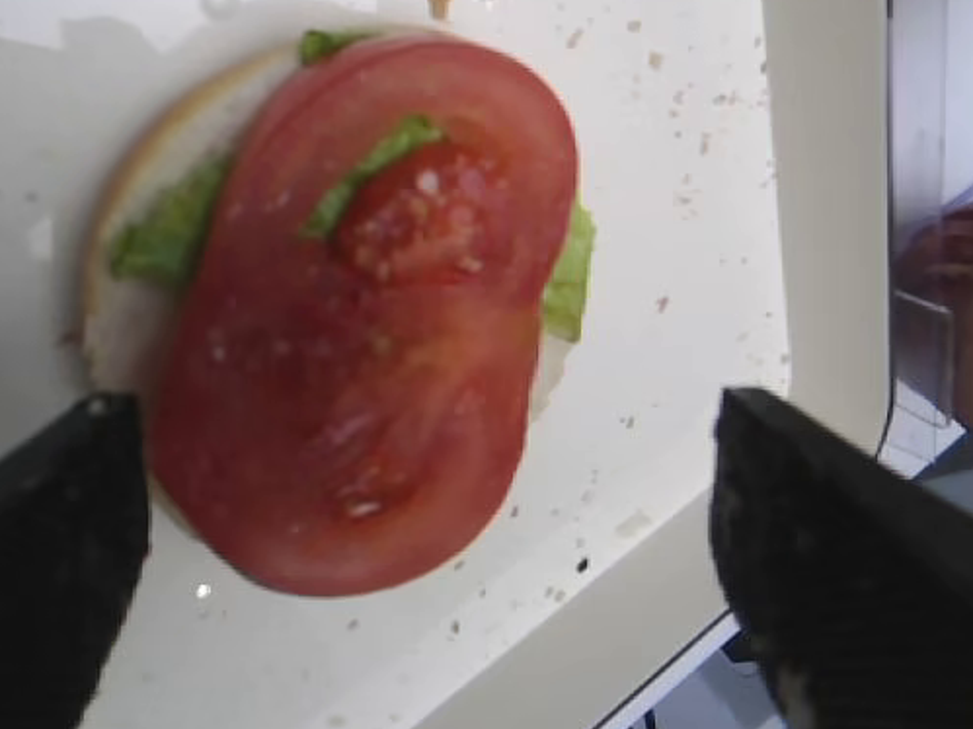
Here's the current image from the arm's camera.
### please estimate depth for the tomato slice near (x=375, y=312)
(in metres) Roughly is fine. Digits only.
0.14

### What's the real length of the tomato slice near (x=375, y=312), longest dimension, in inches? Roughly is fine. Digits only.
4

